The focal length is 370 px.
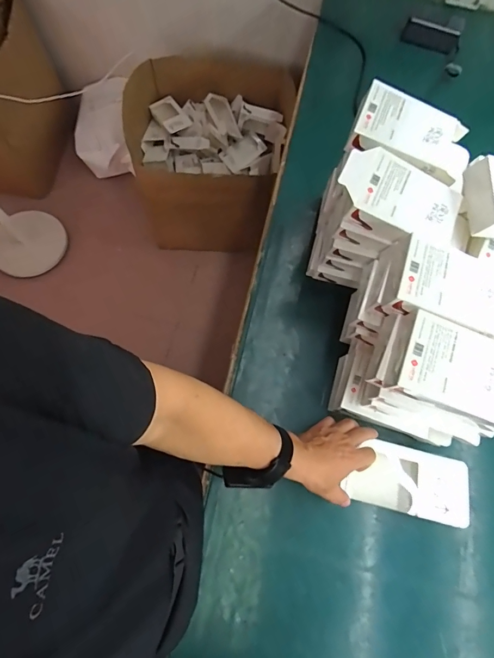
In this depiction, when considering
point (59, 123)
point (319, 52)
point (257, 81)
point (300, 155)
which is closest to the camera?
point (319, 52)

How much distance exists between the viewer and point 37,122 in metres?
1.443

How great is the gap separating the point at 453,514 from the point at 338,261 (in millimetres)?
416

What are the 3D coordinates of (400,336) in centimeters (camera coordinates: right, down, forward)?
(18.9, 0.9, 45.7)

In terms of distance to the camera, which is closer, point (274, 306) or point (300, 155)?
point (274, 306)

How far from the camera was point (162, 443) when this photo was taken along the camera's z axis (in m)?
0.393

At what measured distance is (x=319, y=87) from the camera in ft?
3.235

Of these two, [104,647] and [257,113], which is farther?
[257,113]

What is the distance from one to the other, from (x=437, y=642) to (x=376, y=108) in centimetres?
76.6

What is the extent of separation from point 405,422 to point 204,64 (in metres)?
1.375

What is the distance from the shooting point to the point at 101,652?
256mm

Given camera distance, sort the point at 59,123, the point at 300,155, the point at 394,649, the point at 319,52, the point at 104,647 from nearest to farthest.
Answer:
the point at 104,647 → the point at 394,649 → the point at 319,52 → the point at 300,155 → the point at 59,123

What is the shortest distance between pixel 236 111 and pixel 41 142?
2.698 ft

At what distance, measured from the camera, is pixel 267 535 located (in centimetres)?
56.2

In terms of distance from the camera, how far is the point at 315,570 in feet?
1.833

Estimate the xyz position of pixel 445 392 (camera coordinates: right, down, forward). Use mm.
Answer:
(221, 71, 411)

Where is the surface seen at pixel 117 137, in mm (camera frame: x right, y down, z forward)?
(-512, -758, 1470)

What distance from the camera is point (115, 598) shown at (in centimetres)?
25.7

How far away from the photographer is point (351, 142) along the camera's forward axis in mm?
531

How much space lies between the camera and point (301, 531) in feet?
1.861

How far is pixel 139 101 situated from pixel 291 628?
5.261 feet

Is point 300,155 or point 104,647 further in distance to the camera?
point 300,155

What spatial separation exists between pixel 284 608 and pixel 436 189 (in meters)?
0.634
